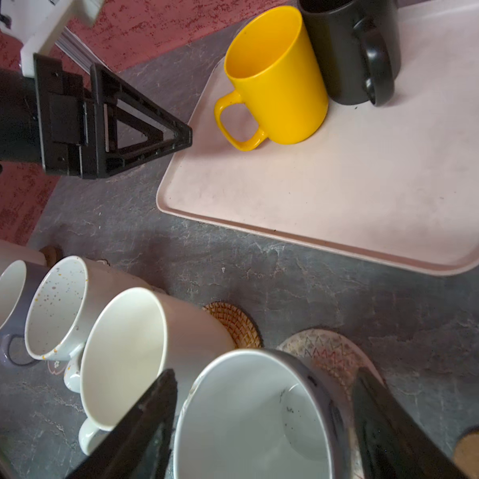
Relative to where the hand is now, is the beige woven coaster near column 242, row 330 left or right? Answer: Left.
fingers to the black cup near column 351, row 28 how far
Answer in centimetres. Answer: 25.6 centimetres.
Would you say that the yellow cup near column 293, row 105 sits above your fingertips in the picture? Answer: Yes.
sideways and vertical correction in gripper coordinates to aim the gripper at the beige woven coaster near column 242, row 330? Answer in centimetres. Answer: Left: 1.5 centimetres / down: 10.7 centimetres.
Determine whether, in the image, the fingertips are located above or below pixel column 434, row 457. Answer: Above.
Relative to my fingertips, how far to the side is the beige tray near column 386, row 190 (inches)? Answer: Right: 4.6 inches.
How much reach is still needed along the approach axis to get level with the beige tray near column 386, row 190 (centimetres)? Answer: 17.0 centimetres.
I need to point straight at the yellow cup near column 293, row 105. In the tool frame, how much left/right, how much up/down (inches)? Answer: Right: 1.4 inches / up: 2.9 inches.
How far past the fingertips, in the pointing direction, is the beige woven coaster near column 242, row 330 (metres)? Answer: 0.130 metres.
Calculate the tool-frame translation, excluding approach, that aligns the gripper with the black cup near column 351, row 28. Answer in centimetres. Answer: Right: 7.9 centimetres / up: 12.8 centimetres.
